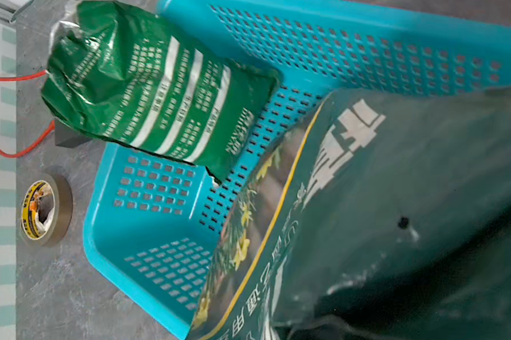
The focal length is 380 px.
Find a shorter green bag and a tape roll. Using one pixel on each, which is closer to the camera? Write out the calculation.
Shorter green bag: pixel (139, 88), depth: about 32.1 cm
Tape roll: pixel (48, 200), depth: about 56.5 cm
Comparison: 32.1 < 56.5
Closer: shorter green bag
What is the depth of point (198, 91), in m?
0.348
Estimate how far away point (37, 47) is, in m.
0.654
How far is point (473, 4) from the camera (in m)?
0.335
